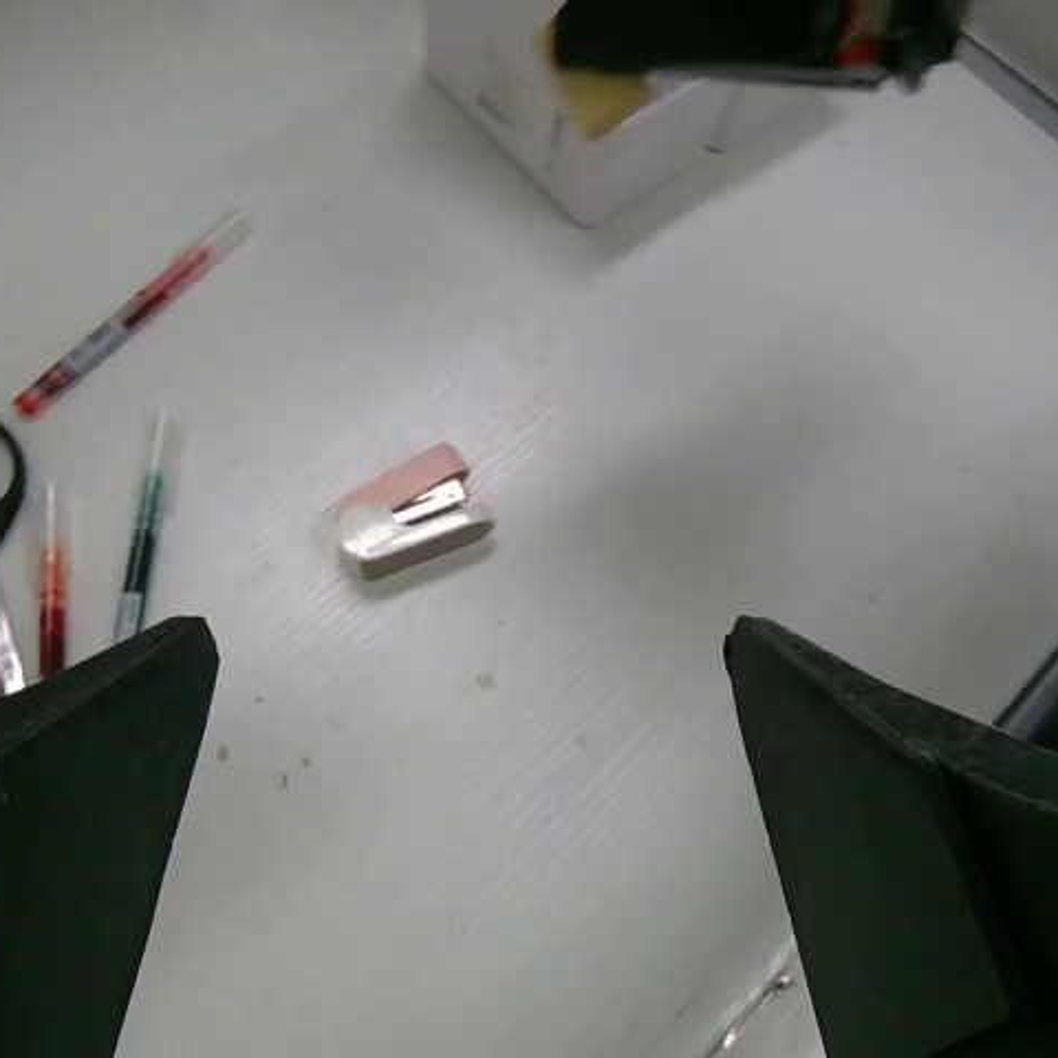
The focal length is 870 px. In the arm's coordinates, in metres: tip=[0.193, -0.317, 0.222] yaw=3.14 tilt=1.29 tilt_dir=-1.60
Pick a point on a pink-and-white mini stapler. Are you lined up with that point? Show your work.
Pink-and-white mini stapler: pixel (413, 516)
Where the gripper would land if lowered vertically: (441, 787)
Gap right in the picture: about -0.015 m
Gap up in the picture: about 0.105 m
Picture right, in the arm's axes = (cos(yaw), sin(yaw)) = (cos(3.14), sin(3.14)) = (-1.000, 0.002)
Picture up, in the arm's axes = (-sin(yaw), cos(yaw)) = (-0.002, -1.000)
Move = gap right * picture right + gap up * picture up = -0.015 * (-1.000, 0.002) + 0.105 * (-0.002, -1.000) = (0.015, -0.105) m
New position = tip + move = (0.193, -0.317) + (0.015, -0.105) = (0.208, -0.422) m
Length of the move = sqrt(0.015^2 + (-0.105)^2) = 0.106 m
Lined up (within 0.02 m)? 0.106 >= 0.02, so no
